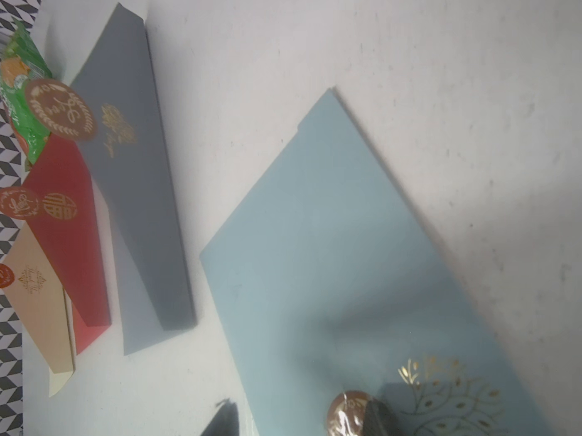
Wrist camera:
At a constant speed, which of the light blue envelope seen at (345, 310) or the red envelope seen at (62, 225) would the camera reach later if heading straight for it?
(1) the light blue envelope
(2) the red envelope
(2)
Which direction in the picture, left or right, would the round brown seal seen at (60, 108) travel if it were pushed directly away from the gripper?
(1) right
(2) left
(2)
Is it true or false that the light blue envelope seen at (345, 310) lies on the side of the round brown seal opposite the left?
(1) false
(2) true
(2)
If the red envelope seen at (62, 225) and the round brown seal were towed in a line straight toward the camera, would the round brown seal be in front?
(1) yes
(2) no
(1)
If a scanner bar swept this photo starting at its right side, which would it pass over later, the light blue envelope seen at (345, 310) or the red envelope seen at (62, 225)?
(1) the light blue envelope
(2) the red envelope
(2)
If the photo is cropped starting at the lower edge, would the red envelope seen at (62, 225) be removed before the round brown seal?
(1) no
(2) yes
(2)
